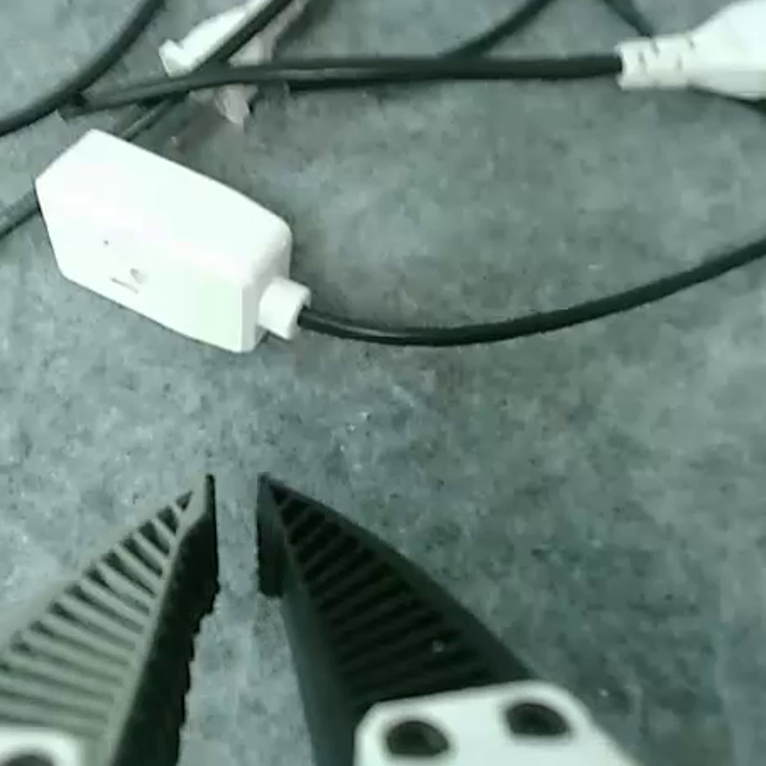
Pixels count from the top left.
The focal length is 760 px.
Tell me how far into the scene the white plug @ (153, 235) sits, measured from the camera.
About 144 millimeters
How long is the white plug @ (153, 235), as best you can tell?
About 57 millimeters
